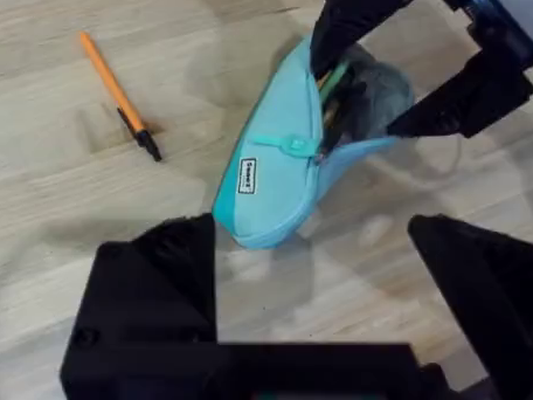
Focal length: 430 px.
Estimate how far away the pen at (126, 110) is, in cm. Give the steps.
Physical span ≈ 14.1 cm
Edges: (80, 37), (158, 160)
Apparent span = sqrt((158 - 80)^2 + (160 - 37)^2) = 146 px
Distance from the camera = focal length * physical span / apparent span = 430 * 14.1 / 146 = 41.5 cm
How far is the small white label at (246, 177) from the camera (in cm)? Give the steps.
Physical span ≈ 3.3 cm
Edges: (246, 193), (248, 158)
Apparent span = sqrt((248 - 246)^2 + (193 - 158)^2) = 35 px
Distance from the camera = focal length * physical span / apparent span = 430 * 3.3 / 35 = 40.5 cm
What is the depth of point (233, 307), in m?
0.413
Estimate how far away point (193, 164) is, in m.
0.424
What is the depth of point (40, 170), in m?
0.394
